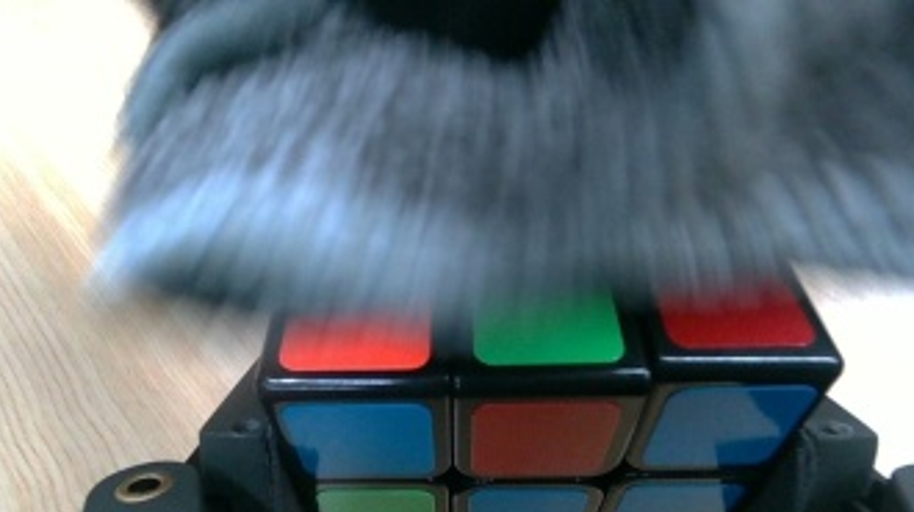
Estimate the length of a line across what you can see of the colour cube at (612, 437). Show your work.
True span ≈ 6.0 cm
Edges: (293, 456), (796, 427)
Span in the image = √((796 - 293)² + (456 - 427)²) = 504 px
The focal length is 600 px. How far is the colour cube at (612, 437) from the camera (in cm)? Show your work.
Depth = focal length × true span / span in the image = 600 × 6.0 / 504 = 7.1 cm
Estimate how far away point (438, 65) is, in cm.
6.9
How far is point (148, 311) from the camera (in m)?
0.187
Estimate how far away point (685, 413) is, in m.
0.068
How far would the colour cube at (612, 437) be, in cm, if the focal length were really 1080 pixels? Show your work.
Depth = focal length × true span / span in the image = 1080 × 6.0 / 504 = 12.9 cm
